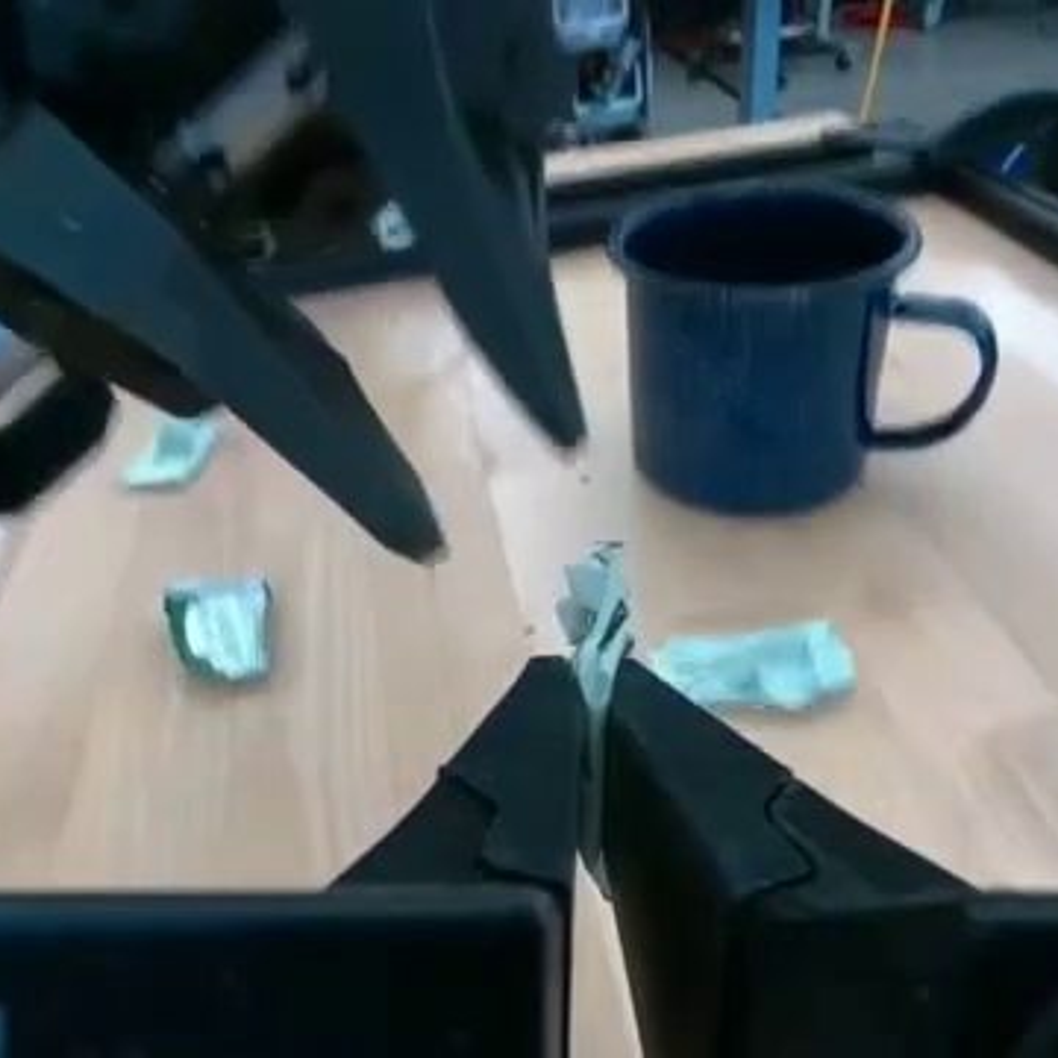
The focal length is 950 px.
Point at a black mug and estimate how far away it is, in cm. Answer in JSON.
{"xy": [759, 265], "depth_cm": 36.9}
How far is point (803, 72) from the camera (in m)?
3.269
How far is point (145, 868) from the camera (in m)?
0.251
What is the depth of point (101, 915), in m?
0.035
